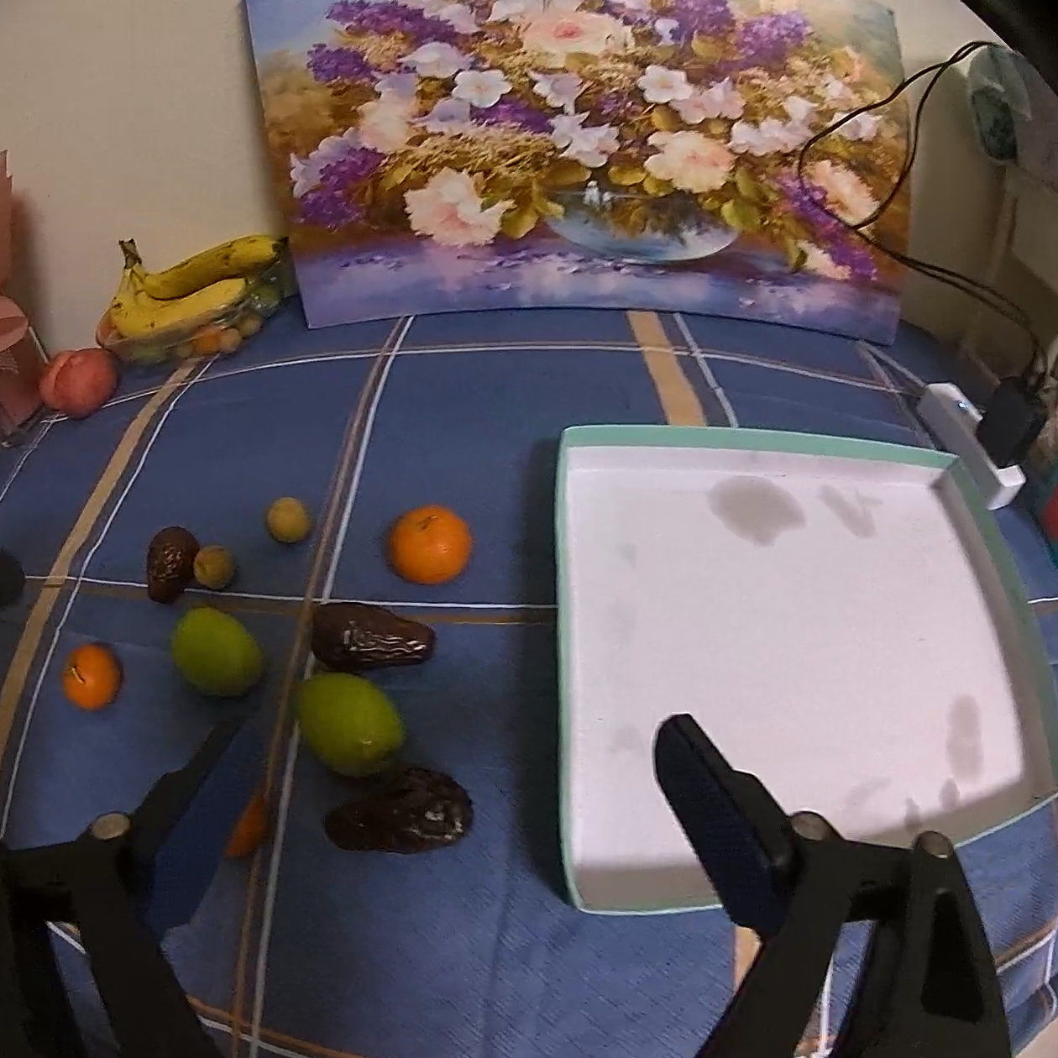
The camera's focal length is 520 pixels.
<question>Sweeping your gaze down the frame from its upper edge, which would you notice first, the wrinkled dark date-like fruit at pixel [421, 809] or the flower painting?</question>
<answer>the flower painting</answer>
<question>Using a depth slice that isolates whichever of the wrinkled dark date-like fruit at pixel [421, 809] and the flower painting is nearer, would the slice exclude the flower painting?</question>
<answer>yes</answer>
